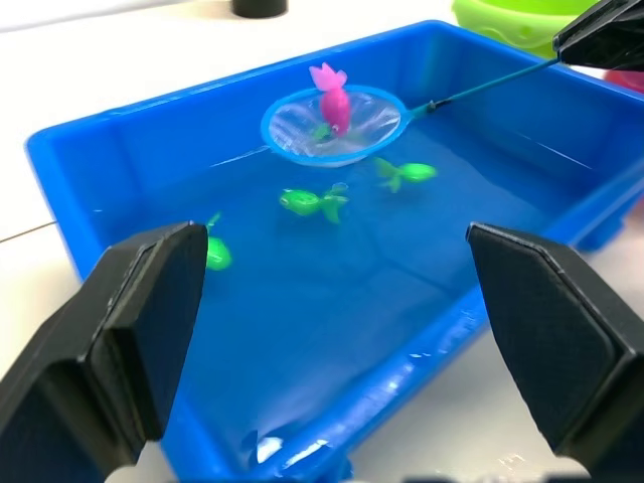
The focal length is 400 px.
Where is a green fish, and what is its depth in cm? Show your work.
Location: (305, 203)
Edges: (287, 209), (346, 202)
Size in pixels = √((346 − 287)² + (209 − 202)²) = 59 px
True size ≈ 3.6 cm
Depth = focal length × true size / size in pixels = 400 × 3.6 / 59 = 24.4 cm
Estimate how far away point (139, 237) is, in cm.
7.5
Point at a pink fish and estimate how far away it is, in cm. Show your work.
Location: (334, 105)
Edges: (320, 102), (347, 95)
Size in pixels = √((347 − 320)² + (102 − 95)²) = 28 px
True size ≈ 1.6 cm
Depth = focal length × true size / size in pixels = 400 × 1.6 / 28 = 22.9 cm
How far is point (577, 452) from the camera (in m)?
0.06
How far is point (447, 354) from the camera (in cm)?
12.2
